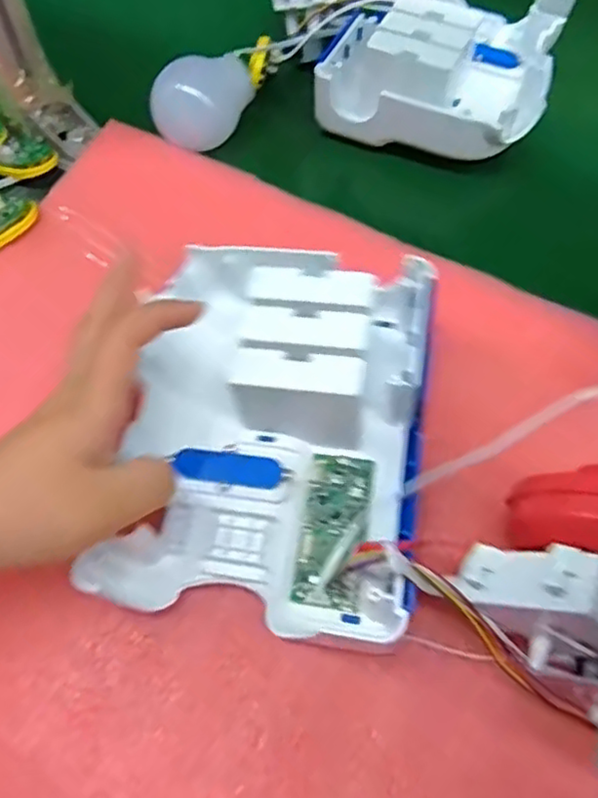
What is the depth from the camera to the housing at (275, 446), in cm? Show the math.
Opposite edges: (282, 250), (282, 639)
Actual size across the line of sight ≈ 18.0 cm
Size in the image = 639 - 250 = 389 px
Focal length ≈ 660 px
Depth = focal length × actual size / size in the image = 660 × 18.0 / 389 = 30.5 cm
